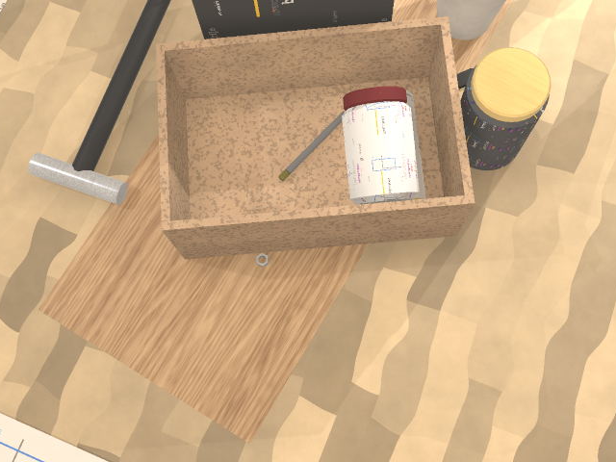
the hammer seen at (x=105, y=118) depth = 89 centimetres.
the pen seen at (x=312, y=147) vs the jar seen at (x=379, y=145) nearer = The jar.
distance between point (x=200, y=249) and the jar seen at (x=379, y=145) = 22 centimetres.
